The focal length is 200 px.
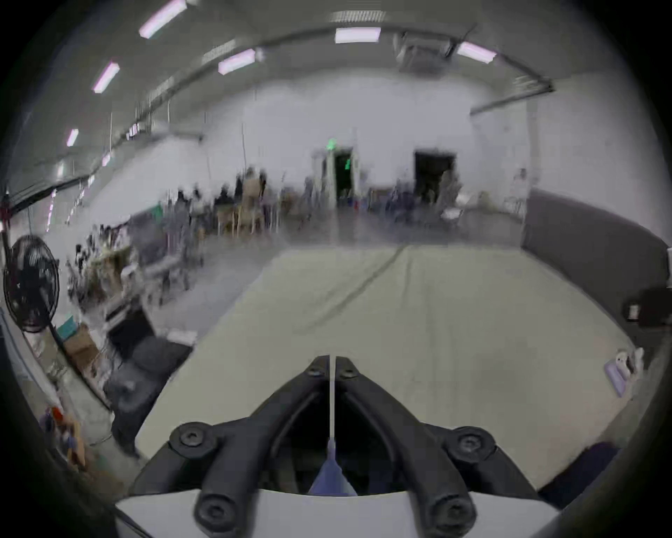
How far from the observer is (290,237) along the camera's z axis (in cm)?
410.5

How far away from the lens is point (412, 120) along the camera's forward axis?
16.915 ft

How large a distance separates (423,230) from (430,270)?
3260mm

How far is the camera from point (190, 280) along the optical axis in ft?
8.27

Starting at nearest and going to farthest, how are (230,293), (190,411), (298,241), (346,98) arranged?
(190,411) < (230,293) < (298,241) < (346,98)

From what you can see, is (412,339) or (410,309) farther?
(410,309)

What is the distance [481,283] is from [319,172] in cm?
661.5

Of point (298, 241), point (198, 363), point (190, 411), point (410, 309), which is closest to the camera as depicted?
point (190, 411)

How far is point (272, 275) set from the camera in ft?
3.67

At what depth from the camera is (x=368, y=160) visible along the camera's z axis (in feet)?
19.61

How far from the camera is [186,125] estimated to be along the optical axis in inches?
210.89

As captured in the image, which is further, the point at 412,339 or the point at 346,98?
the point at 346,98

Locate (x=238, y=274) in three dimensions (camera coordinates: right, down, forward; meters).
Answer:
(-1.367, 0.056, 2.571)

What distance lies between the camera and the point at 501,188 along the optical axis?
552.0cm

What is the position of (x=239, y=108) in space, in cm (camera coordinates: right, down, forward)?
(-363.0, -609.1, 527.5)

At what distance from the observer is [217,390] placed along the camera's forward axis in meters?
0.44

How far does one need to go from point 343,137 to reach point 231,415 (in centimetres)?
720.4

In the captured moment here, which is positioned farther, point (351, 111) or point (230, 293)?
point (351, 111)

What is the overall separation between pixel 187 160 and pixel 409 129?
8753mm

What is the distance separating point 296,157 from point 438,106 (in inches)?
210.40

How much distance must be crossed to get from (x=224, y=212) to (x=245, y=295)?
4856 mm

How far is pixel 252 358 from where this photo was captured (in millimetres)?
566

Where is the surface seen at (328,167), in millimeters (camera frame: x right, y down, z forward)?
(-275, -3488, 6245)
